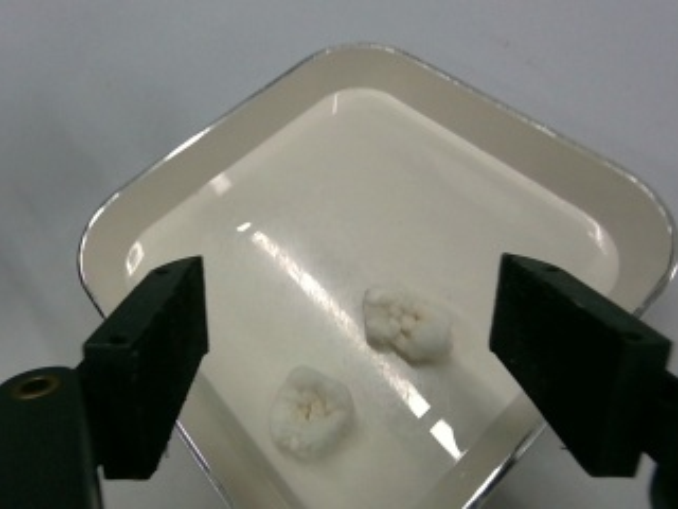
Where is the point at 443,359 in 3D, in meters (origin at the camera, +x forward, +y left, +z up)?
(0.139, -0.031, -0.031)

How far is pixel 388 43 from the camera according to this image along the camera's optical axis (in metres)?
0.221

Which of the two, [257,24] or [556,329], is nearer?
[556,329]

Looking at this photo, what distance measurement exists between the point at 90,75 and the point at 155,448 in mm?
233

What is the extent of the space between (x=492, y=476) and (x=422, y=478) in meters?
0.023

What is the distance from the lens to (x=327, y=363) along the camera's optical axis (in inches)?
5.58

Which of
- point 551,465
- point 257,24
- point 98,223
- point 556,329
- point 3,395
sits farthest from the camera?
point 257,24

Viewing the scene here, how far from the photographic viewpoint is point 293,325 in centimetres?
14.9

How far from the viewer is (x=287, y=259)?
0.163 metres

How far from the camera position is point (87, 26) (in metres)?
0.260

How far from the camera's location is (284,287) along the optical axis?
0.157 m

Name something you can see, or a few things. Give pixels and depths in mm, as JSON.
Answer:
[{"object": "tray", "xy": [371, 54], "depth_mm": 192}]

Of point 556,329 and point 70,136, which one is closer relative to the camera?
point 556,329

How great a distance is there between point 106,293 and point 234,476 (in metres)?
0.075

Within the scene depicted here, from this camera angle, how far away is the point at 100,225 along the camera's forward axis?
16.1 centimetres

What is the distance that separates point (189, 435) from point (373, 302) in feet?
0.215

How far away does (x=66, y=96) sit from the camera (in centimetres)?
22.8

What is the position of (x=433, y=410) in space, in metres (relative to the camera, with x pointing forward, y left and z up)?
(0.132, -0.026, -0.044)
